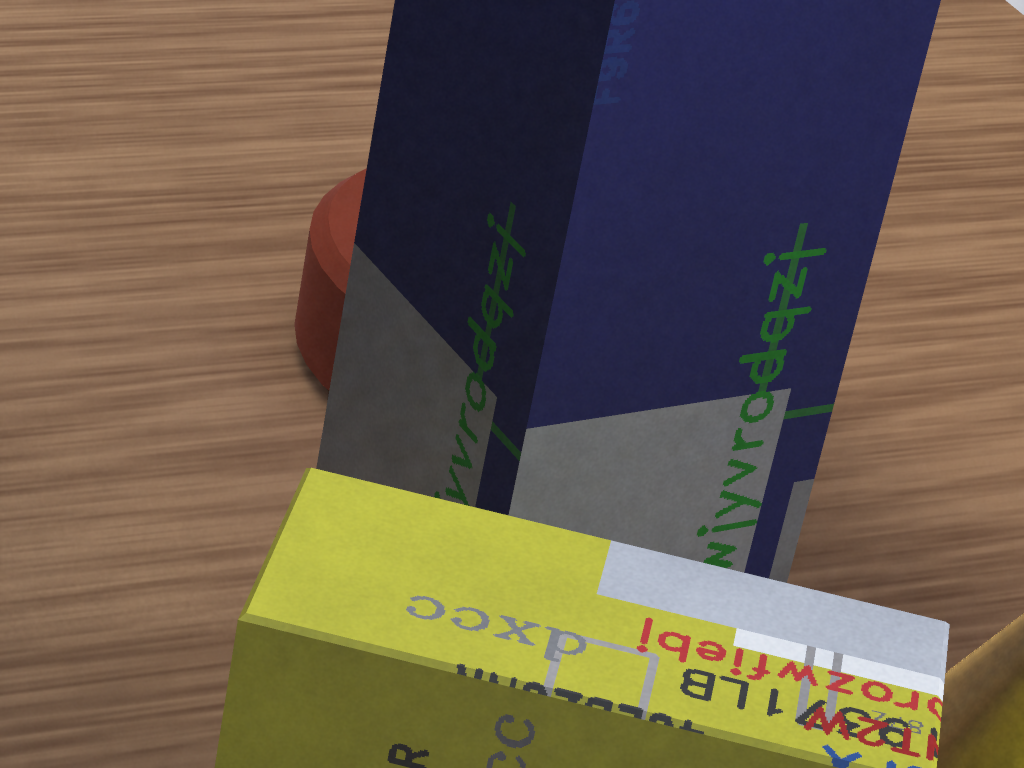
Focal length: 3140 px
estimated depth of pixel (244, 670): 16.0 inches.
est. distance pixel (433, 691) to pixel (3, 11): 21.4 inches.
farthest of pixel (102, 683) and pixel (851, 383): Pixel (851, 383).
